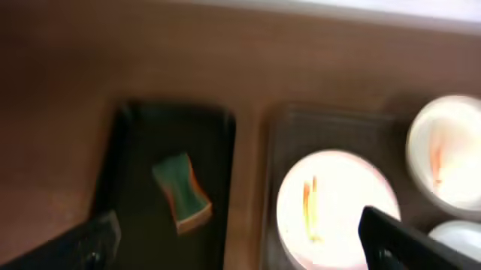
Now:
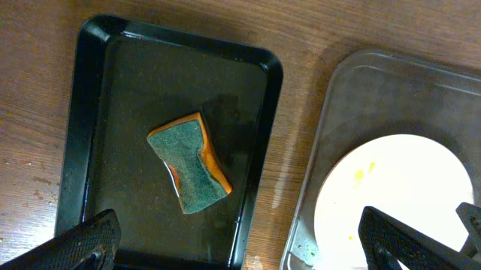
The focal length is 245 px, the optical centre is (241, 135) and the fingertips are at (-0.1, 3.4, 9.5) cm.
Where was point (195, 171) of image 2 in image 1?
[185, 191]
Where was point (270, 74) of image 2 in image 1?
[228, 124]
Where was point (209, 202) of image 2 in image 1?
[195, 212]
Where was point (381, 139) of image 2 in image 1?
[313, 156]
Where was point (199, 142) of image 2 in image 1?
[187, 169]
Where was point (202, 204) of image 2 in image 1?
[191, 213]
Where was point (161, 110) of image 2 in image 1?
[162, 154]
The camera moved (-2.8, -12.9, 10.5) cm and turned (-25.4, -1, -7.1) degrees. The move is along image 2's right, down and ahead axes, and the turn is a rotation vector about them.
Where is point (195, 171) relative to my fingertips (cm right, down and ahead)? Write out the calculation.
Same point in image 1: (185, 191)
Lens distortion: small
Without the rotation = (185, 191) rotated by (25.4, 1, 7.1) degrees = (190, 74)
Shift in y = 74 - 171 = -97 px
Pixels from centre = 74 - 135 = -61 px
Depth = (focal length · move down - pixels from centre · move ahead) / shift = (245 · (-12.9) - (-61) · 10.5) / (-97) = (-3160.5 - (-640.5)) / (-97) = -2520 / (-97) = 26.0 cm
Right of the camera = (x - centre x) · depth / focal length = (195 - 241) · 26.0 / 245 = -4.9 cm
Down from the camera = (y - centre y) · depth / focal length = (171 - 135) · 26.0 / 245 = 3.8 cm
Offset = (right, down, depth) - fingertips = (-4.9, 3.8, 26.0) - (-0.1, 3.4, 9.5) = (-4.8, 0.4, 16.5) cm
Between the fingers? no
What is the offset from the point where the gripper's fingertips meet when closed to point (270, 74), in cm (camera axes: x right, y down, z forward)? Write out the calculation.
Same point in image 1: (228, 124)
Lens distortion: small
Without the rotation = (228, 124) rotated by (25.4, 1, 7.1) degrees = (240, 4)
Shift in y = 4 - 74 = -70 px
Pixels from centre = 4 - 135 = -131 px
Depth = (focal length · move down - pixels from centre · move ahead) / shift = (245 · (-12.9) - (-131) · 10.5) / (-70) = (-3160.5 - (-1375.5)) / (-70) = -1785 / (-70) = 25.5 cm
Right of the camera = (x - centre x) · depth / focal length = (270 - 241) · 25.5 / 245 = 3.0 cm
Down from the camera = (y - centre y) · depth / focal length = (74 - 135) · 25.5 / 245 = -6.3 cm
Offset = (right, down, depth) - fingertips = (3.0, -6.3, 25.5) - (-0.1, 3.4, 9.5) = (3.1, -9.7, 16.0) cm
Between the fingers? no
